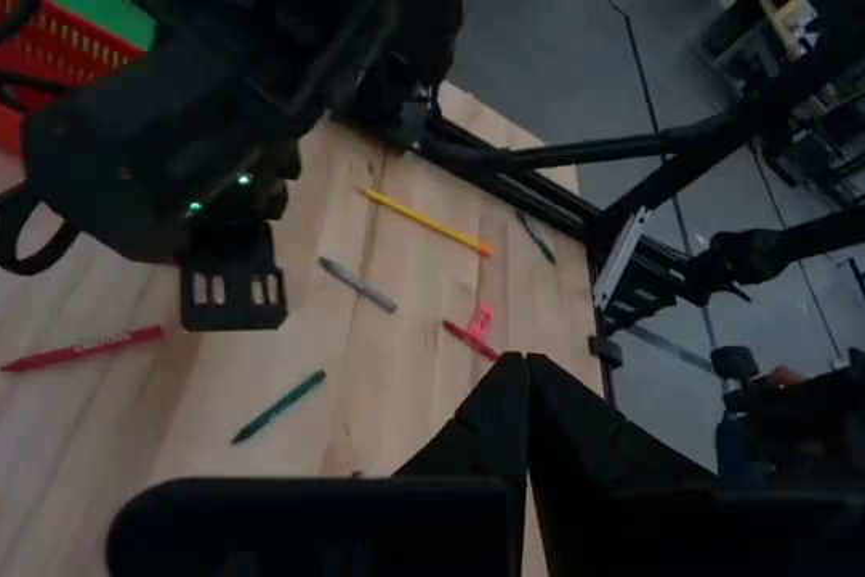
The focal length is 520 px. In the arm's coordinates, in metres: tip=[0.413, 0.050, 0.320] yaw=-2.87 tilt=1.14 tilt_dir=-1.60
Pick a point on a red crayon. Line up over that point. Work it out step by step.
Red crayon: pixel (101, 345)
Going straight down, the gripper lands: below the image
Offset right in the image ≈ -0.122 m
Offset up in the image ≈ 0.140 m
Image right, in the arm's axes = (cos(yaw), sin(yaw)) = (cos(-2.87), sin(-2.87)) = (-0.963, -0.268)
Image up, in the arm's axes = (-sin(yaw), cos(yaw)) = (0.268, -0.963)
Move = offset right × image right + offset up × image up = -0.122 × (-0.963, -0.268) + 0.140 × (0.268, -0.963) = (0.155, -0.102) m
New position = tip + move = (0.413, 0.050) + (0.155, -0.102) = (0.568, -0.052) m
Length of the move = √(0.155² + (-0.102)²) = 0.186 m
Lined up already (within 0.02 m)? 0.186 ≥ 0.02, so no
